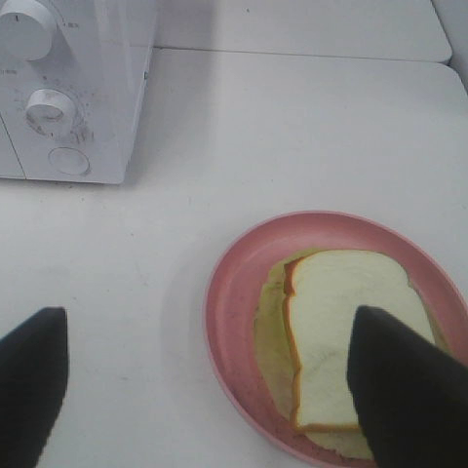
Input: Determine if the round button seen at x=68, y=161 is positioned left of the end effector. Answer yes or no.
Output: Yes
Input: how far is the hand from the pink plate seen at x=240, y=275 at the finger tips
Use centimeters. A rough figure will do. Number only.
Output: 29
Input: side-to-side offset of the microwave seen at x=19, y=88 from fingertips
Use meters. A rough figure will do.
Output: left: 0.14
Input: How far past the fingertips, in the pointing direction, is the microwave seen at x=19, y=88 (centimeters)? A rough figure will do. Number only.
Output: 29
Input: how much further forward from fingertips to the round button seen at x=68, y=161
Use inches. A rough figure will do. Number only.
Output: 13
